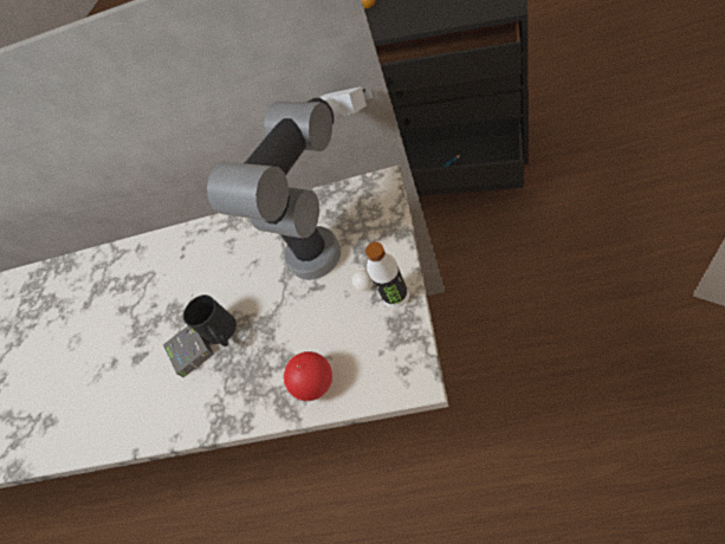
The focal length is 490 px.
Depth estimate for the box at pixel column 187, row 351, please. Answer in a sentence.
Seen from the camera, the box at pixel column 187, row 351 lies at a depth of 93.4 cm.
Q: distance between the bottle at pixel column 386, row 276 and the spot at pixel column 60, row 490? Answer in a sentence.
distance from the bottle at pixel column 386, row 276 to the spot at pixel column 60, row 490 is roughly 176.1 cm
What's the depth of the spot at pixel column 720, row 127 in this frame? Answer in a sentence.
The distance from the camera to the spot at pixel column 720, row 127 is 186.9 cm.
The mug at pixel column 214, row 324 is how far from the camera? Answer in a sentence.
Along the camera's viewing axis, the mug at pixel column 214, row 324 is 90.5 cm out.
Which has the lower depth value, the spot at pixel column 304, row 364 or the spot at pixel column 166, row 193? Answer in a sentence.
Between the spot at pixel column 304, row 364 and the spot at pixel column 166, row 193, the one that comes first in depth is the spot at pixel column 304, row 364.
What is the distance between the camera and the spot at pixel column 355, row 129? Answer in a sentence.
The distance between the lens and the spot at pixel column 355, row 129 is 114.9 cm.
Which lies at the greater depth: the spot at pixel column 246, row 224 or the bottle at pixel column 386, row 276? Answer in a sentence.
When the spot at pixel column 246, row 224 and the bottle at pixel column 386, row 276 are compared by camera distance, the farther is the spot at pixel column 246, row 224.
